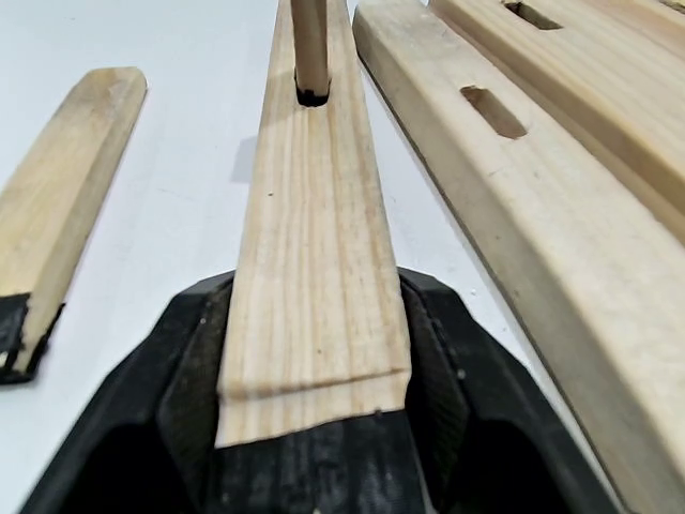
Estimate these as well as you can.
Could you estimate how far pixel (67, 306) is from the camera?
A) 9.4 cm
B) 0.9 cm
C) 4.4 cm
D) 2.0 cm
A
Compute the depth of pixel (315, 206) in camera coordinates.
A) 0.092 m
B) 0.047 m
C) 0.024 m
A
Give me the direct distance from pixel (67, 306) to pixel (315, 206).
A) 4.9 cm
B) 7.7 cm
B
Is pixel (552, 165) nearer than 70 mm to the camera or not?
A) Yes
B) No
B
